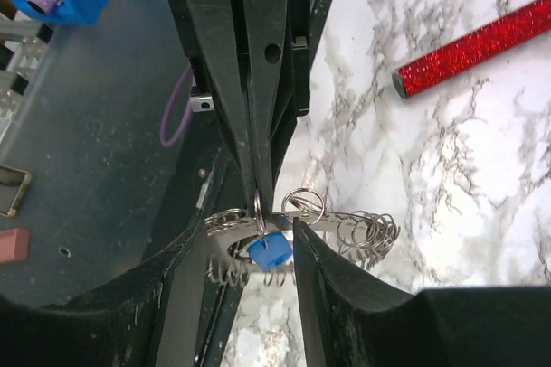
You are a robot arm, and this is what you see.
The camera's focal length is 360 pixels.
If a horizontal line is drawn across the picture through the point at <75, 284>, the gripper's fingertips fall above it.
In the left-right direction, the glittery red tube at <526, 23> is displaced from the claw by 30.4 centimetres right.
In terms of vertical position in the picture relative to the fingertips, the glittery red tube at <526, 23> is further up.
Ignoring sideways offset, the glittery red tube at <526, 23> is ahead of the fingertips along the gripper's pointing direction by 31.0 centimetres.
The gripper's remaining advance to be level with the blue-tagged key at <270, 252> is 1.0 centimetres.
